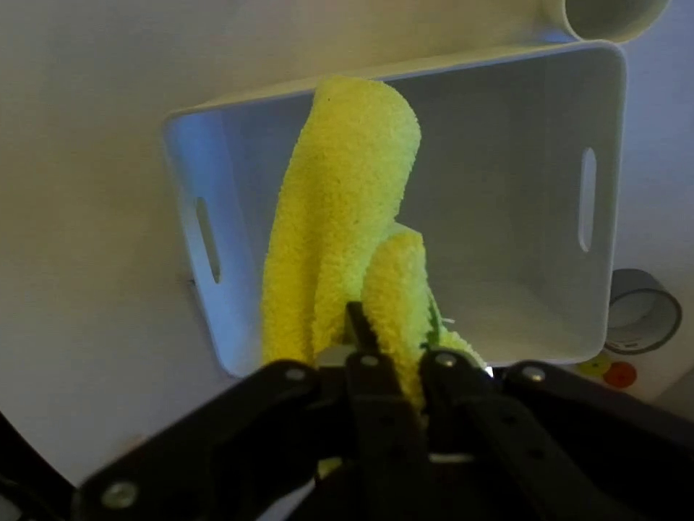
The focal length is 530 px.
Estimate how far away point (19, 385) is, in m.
0.893
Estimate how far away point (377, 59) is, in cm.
56.8
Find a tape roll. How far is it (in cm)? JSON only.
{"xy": [646, 313], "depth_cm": 63.5}
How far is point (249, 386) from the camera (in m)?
0.115
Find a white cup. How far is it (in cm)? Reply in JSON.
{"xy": [614, 20], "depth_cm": 46.5}
